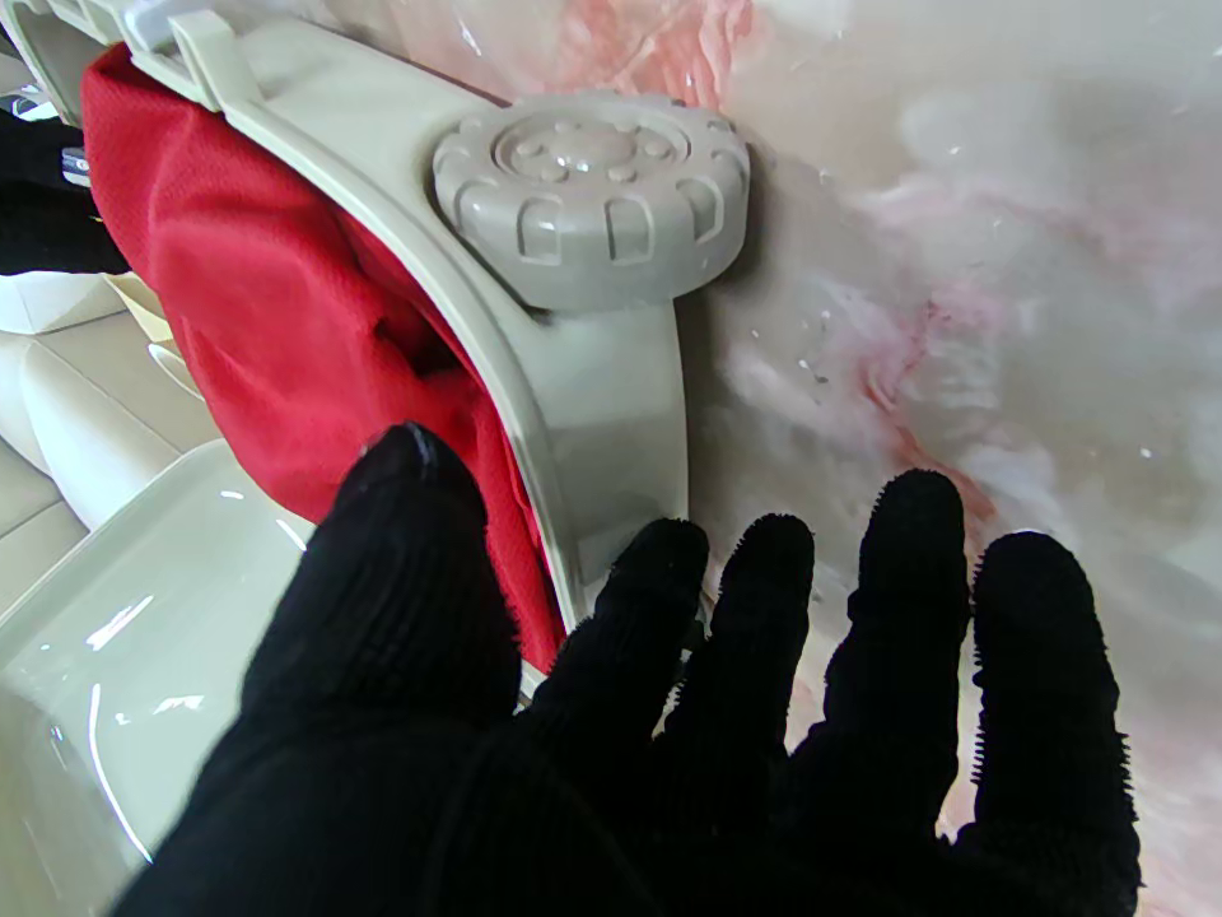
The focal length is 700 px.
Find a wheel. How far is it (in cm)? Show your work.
Position in the image: (589, 195)
Edges: (434, 202), (749, 202)
Apparent size = 749 - 434 = 315 px
Physical size: about 5.6 cm
Distance = focal length * physical size / apparent size = 700 * 5.6 / 315 = 12.4 cm
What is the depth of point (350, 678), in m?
0.06
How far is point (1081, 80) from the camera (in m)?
0.09
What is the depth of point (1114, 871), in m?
0.09
